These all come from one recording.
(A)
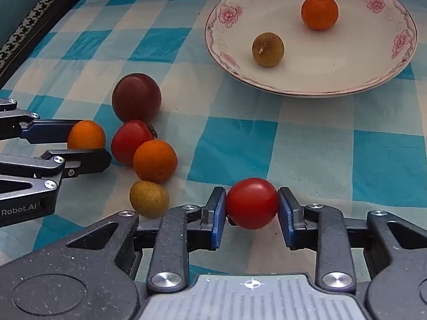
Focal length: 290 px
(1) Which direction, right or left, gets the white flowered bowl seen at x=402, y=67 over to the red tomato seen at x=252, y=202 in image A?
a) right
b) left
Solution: b
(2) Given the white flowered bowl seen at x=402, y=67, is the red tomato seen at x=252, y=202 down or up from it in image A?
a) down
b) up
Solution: a
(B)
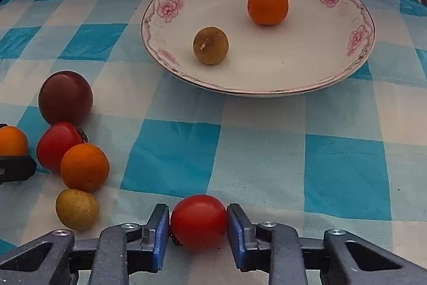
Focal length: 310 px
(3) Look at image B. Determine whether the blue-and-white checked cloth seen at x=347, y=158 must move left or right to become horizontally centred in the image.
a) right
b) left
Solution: b
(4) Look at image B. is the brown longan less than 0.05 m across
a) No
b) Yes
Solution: b
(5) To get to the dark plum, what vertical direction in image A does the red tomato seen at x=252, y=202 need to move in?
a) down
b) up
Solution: b
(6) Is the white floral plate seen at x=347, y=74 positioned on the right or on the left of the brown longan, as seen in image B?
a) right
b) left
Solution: a
